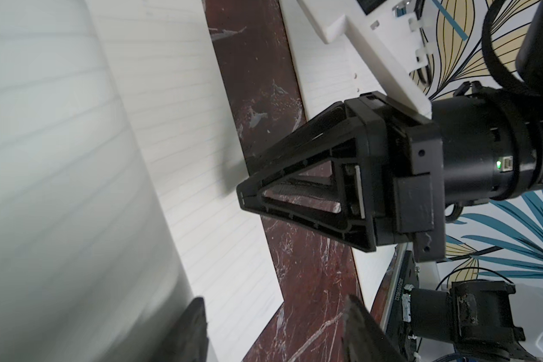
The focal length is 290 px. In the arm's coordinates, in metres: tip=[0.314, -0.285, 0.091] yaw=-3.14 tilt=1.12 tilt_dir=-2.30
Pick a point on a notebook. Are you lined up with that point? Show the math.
Notebook: pixel (147, 17)
Going straight down, the gripper lands at: (146, 282)
Offset right in the picture ≈ -0.016 m
Offset up in the picture ≈ 0.126 m
Picture right, in the arm's axes = (cos(yaw), sin(yaw)) = (cos(-3.14), sin(-3.14)) = (-1.000, -0.002)
Picture up, in the arm's axes = (-sin(yaw), cos(yaw)) = (0.002, -1.000)
Move = offset right × picture right + offset up × picture up = -0.016 × (-1.000, -0.002) + 0.126 × (0.002, -1.000) = (0.016, -0.126) m
Target = tip + move = (0.314, -0.285) + (0.016, -0.126) = (0.330, -0.411) m
Length of the move = √(0.016² + (-0.126)²) = 0.127 m
Lined up (within 0.02 m)? 0.127 ≥ 0.02, so no
